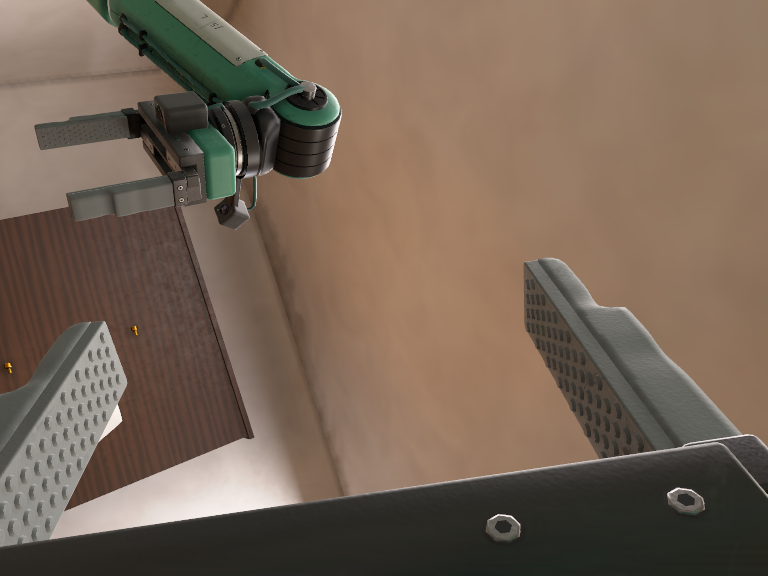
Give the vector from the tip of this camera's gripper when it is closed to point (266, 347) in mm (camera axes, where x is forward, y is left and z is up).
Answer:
(4233, 814, -411)

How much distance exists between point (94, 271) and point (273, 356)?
4.818 ft

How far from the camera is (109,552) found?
0.073 meters

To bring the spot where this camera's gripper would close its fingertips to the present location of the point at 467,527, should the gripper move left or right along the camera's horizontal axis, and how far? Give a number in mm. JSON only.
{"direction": "right", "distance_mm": 26}

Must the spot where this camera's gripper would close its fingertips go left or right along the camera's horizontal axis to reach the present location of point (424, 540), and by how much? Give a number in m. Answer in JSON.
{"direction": "right", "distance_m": 0.021}

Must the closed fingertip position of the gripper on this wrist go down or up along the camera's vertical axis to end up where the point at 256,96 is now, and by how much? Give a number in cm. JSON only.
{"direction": "up", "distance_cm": 18.2}

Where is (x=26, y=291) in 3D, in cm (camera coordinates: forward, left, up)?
(312.4, 179.5, -1.8)

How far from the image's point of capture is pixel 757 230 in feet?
5.016

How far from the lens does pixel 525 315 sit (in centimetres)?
16.3

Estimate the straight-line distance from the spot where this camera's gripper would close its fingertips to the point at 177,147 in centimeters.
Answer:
38.8

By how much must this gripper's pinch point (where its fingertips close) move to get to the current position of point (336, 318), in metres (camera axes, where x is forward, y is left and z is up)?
(3.619, 0.272, -0.176)

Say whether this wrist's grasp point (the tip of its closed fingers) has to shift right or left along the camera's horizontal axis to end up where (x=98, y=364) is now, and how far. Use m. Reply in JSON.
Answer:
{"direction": "left", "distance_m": 0.053}

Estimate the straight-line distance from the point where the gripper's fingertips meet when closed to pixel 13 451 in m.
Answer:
0.075

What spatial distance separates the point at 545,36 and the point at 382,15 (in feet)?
2.963

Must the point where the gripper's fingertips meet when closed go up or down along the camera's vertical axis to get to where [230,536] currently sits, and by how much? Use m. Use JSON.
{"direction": "down", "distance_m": 0.020}

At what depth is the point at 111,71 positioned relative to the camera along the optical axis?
413.2 cm

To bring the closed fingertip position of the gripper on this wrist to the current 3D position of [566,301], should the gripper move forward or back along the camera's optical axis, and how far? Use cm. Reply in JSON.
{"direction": "back", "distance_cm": 2.5}

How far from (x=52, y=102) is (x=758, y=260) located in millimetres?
4045

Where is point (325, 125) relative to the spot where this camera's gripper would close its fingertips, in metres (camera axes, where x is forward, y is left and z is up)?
(0.405, 0.037, 0.158)

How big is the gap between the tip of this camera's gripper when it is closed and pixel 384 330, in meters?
3.148
